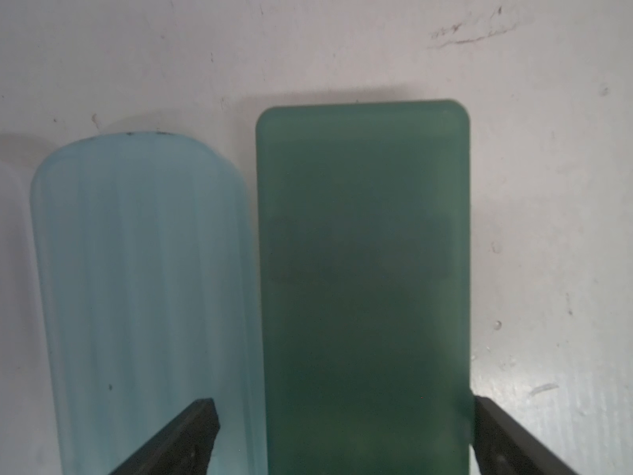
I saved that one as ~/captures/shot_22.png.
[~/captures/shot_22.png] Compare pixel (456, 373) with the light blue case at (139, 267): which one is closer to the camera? pixel (456, 373)
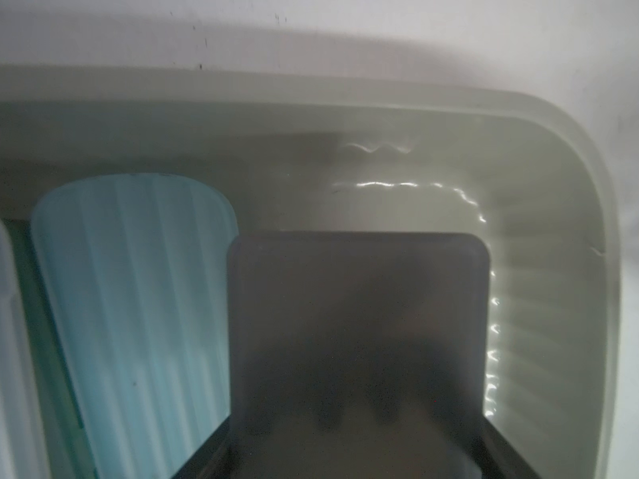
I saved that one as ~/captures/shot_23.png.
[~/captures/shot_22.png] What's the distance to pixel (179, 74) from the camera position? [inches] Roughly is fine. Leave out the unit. 4
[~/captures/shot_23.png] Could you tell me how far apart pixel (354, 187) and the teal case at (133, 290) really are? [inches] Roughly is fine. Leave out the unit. 4
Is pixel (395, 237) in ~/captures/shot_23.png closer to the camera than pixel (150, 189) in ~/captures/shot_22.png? Yep
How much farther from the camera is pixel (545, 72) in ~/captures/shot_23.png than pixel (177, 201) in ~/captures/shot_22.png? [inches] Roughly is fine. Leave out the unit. 3
